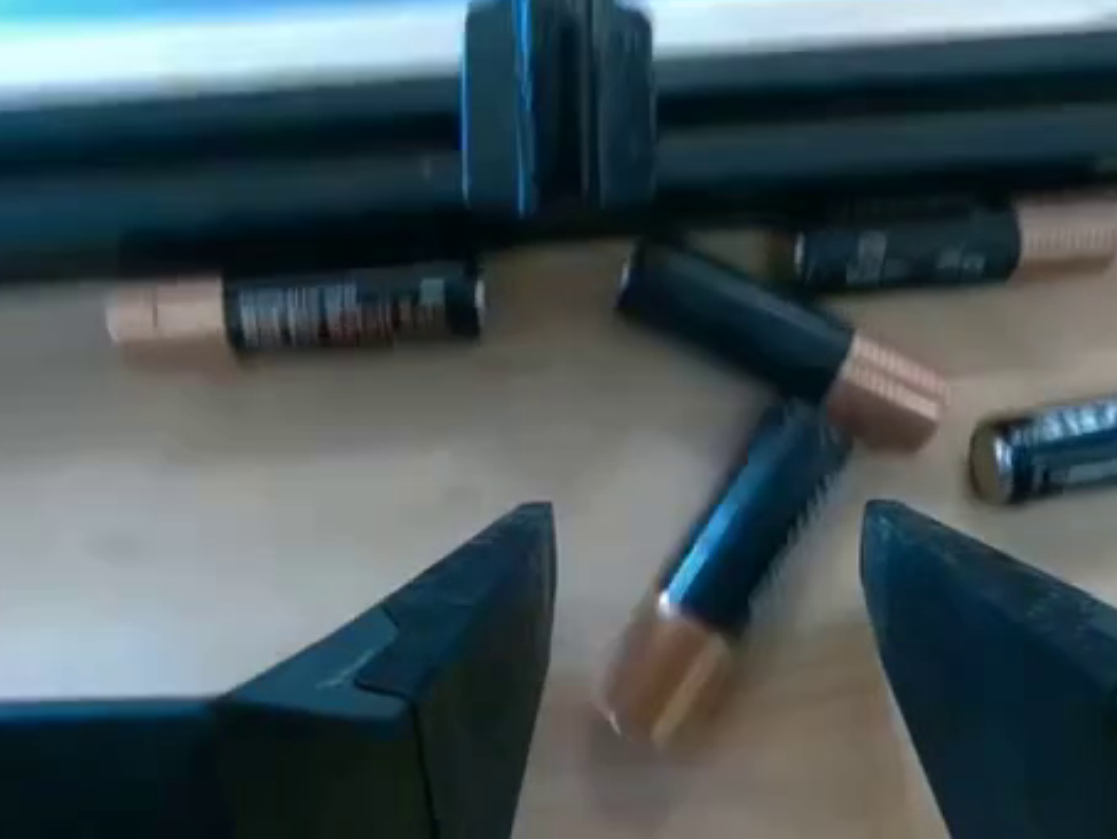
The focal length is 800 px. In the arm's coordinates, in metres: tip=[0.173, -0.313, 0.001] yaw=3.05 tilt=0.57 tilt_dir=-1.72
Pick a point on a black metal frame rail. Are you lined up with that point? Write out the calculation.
Black metal frame rail: pixel (830, 124)
Spot straight below the gripper: (722, 532)
Error right in the image ≈ 0.014 m
Error up in the image ≈ 0.056 m
Image right, in the arm's axes = (cos(yaw), sin(yaw)) = (cos(3.05), sin(3.05)) = (-0.996, 0.091)
Image up, in the arm's axes = (-sin(yaw), cos(yaw)) = (-0.091, -0.996)
Move = error right × image right + error up × image up = 0.014 × (-0.996, 0.091) + 0.056 × (-0.091, -0.996) = (-0.019, -0.055) m
New position = tip + move = (0.173, -0.313) + (-0.019, -0.055) = (0.154, -0.368) m
Distance to move = √((-0.019)² + (-0.055)²) = 0.058 m
Lined up (within 0.02 m)? 0.058 ≥ 0.02, so no
